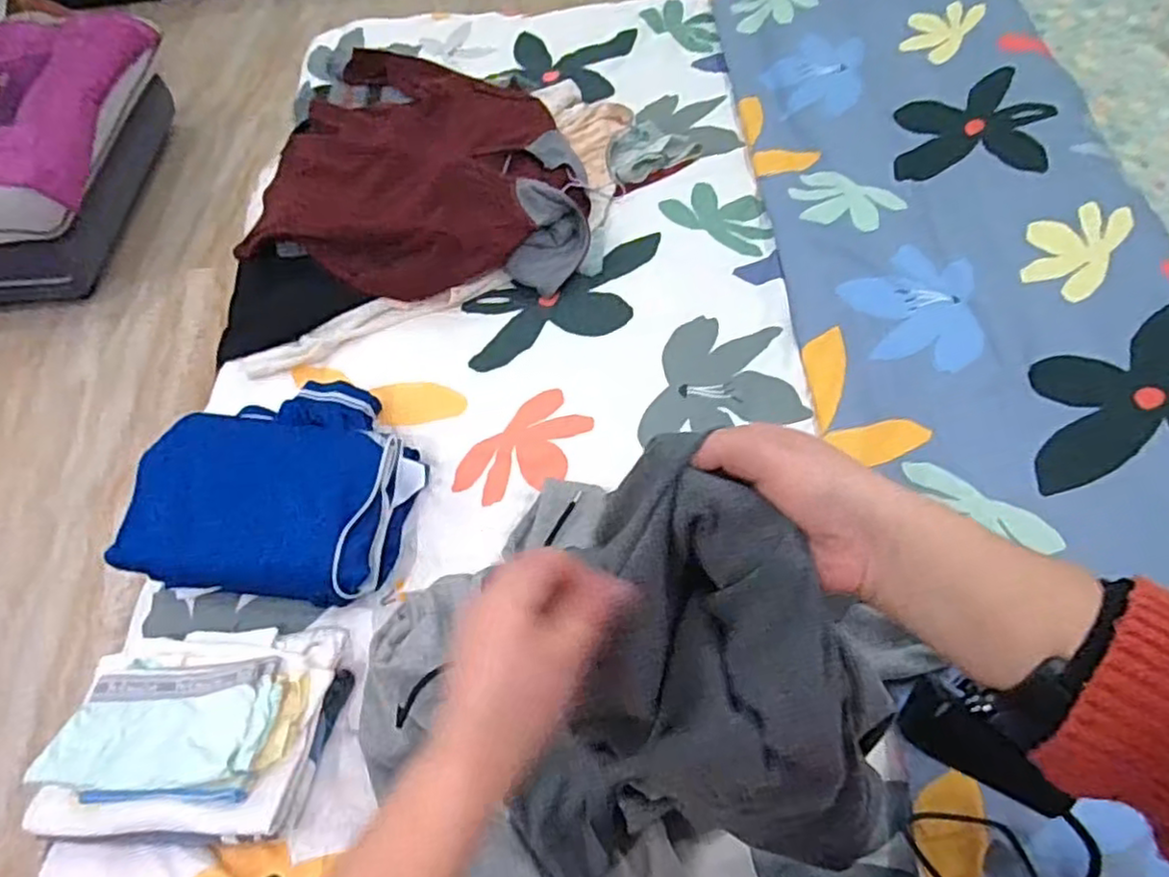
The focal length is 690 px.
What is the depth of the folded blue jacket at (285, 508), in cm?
91.1
